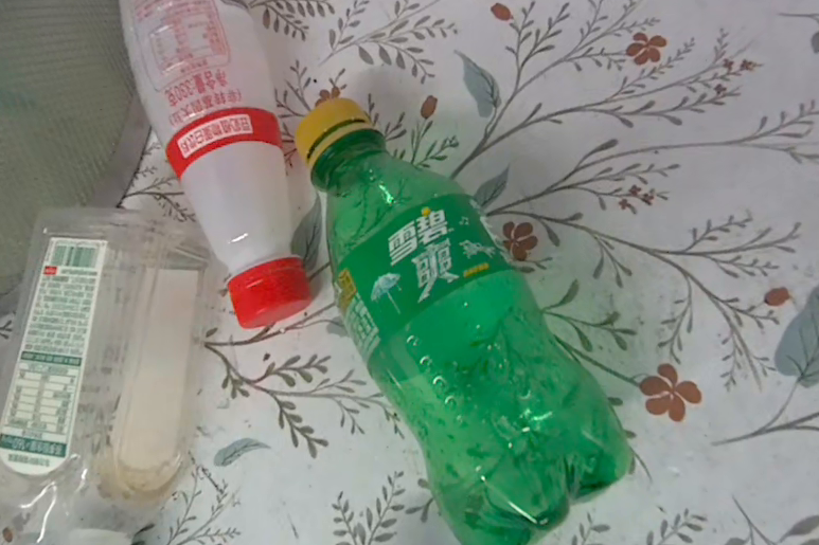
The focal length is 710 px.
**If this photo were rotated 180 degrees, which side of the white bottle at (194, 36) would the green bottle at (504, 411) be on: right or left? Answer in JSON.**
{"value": "left"}

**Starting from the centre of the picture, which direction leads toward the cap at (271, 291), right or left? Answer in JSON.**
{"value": "left"}

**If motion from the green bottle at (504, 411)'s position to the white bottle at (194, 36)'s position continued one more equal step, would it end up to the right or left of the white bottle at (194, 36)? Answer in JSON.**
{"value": "left"}

